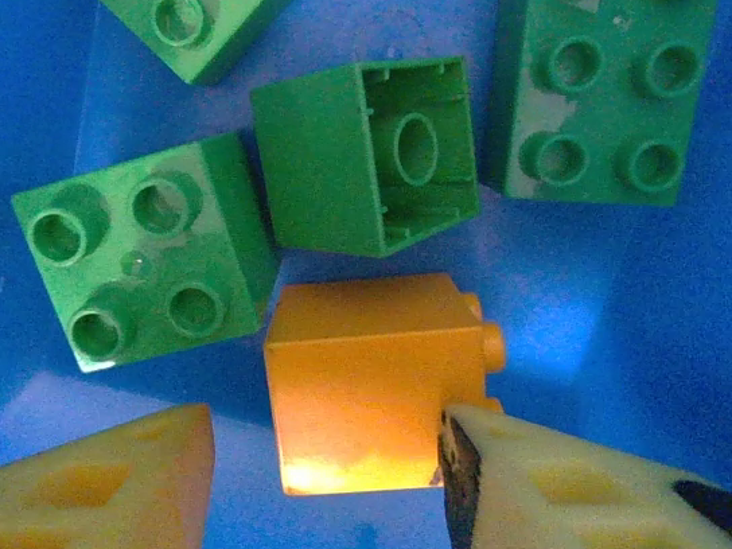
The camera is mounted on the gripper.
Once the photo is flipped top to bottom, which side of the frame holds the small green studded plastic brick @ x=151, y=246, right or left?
left

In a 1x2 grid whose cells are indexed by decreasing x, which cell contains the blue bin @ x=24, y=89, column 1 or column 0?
column 1

